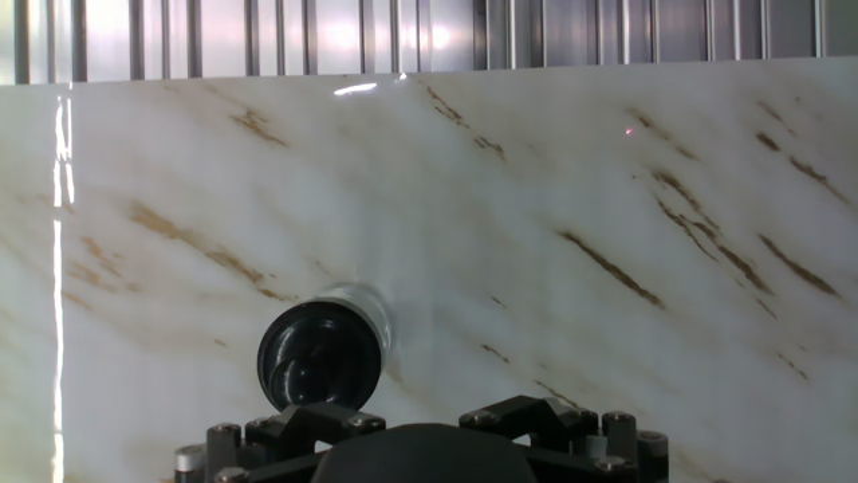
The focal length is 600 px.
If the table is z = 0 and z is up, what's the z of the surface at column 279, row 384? 144 mm
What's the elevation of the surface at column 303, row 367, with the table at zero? 146 mm
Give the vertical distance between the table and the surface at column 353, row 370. 121 mm
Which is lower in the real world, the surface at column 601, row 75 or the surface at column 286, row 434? the surface at column 601, row 75
